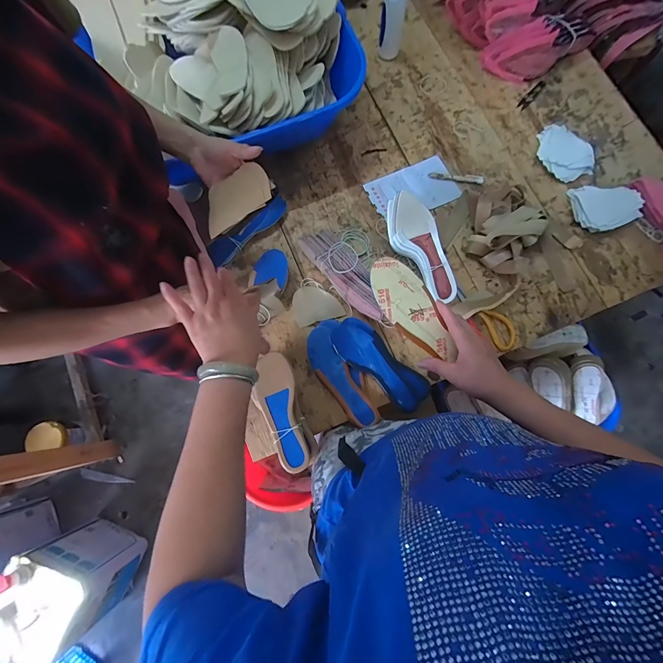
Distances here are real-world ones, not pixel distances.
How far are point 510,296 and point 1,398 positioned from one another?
189.0 cm

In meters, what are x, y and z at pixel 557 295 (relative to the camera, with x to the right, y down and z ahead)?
(0.516, -0.081, 0.763)

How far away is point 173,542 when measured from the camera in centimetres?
30.8

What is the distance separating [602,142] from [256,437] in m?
1.12

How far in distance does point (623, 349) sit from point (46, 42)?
1983 mm

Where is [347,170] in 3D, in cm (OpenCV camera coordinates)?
(4.1, -40.7, 84.5)

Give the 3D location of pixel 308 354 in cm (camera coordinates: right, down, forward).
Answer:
(-5.0, 5.1, 73.5)

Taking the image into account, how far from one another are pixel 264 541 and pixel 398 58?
1.70m

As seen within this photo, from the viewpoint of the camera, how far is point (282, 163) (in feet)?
2.63

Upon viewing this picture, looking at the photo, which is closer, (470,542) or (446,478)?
(470,542)

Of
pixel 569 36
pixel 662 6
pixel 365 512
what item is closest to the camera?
pixel 365 512

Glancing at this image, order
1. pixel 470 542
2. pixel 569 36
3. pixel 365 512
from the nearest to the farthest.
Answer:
pixel 470 542, pixel 365 512, pixel 569 36

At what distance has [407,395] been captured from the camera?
71.0 cm

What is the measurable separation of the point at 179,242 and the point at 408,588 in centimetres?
59.9

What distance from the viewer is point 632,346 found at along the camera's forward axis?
4.873ft

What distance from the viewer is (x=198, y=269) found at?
1.433ft

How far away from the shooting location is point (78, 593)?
1.00 m

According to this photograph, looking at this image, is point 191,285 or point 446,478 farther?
point 191,285

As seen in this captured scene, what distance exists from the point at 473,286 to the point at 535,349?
0.53 m

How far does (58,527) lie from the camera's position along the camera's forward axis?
1.33 metres

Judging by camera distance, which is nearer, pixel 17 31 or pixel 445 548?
pixel 445 548

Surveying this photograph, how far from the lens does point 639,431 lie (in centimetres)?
140.1

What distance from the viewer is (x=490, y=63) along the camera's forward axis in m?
0.89
